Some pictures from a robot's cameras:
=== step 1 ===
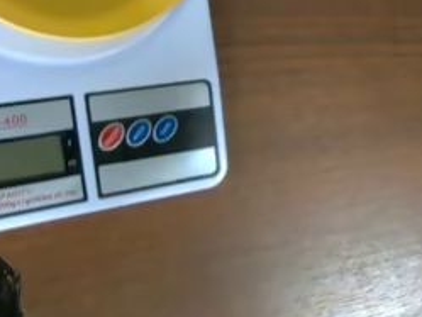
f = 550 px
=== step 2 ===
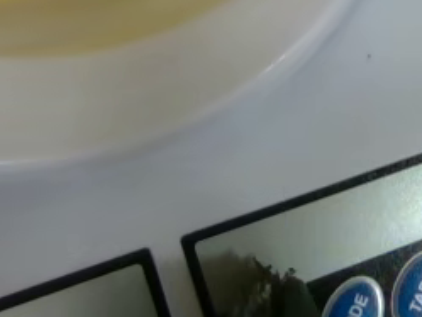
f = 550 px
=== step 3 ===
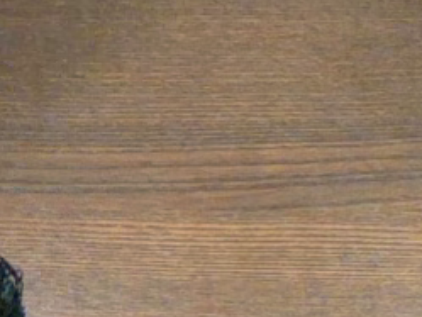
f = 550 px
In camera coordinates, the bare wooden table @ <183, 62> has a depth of 282 mm.
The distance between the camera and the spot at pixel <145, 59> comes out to 285 mm.
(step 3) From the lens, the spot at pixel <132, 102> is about 283 mm away.
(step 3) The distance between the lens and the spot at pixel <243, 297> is 261 mm.
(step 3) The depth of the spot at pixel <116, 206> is 276 mm.
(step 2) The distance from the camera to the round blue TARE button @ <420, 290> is 101 mm.
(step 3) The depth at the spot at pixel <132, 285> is 269 mm.
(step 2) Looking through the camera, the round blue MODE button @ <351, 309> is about 101 mm away.
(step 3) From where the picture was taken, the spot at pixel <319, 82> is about 270 mm away.
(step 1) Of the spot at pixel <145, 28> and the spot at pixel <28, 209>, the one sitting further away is the spot at pixel <28, 209>.
